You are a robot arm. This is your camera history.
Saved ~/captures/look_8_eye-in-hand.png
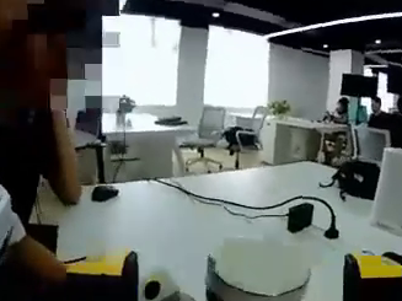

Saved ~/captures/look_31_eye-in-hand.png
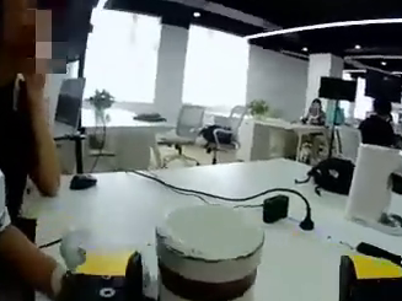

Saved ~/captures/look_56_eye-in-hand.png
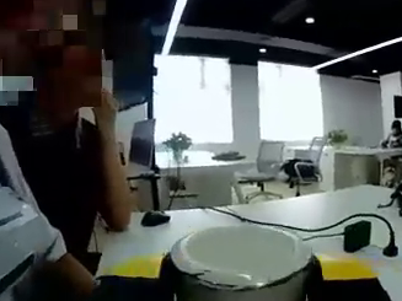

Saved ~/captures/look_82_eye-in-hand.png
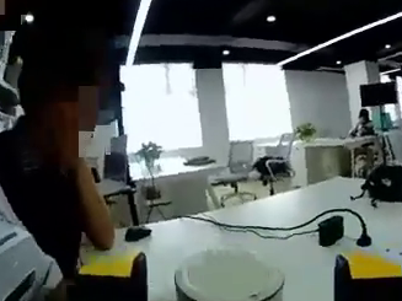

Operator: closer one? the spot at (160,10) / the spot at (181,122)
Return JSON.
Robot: {"value": "spot at (160,10)"}
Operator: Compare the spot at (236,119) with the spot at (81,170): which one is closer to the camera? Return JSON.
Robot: {"value": "spot at (81,170)"}
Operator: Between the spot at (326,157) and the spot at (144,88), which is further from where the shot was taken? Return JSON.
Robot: {"value": "spot at (144,88)"}
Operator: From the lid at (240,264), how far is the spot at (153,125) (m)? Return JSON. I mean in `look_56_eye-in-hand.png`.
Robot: {"value_m": 1.18}
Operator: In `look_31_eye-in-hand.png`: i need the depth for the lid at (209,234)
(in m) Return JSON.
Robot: {"value_m": 0.13}
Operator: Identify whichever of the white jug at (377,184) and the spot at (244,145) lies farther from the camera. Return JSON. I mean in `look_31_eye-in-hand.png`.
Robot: {"value": "spot at (244,145)"}
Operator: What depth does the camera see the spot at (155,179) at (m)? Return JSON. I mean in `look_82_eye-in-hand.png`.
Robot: {"value_m": 2.51}
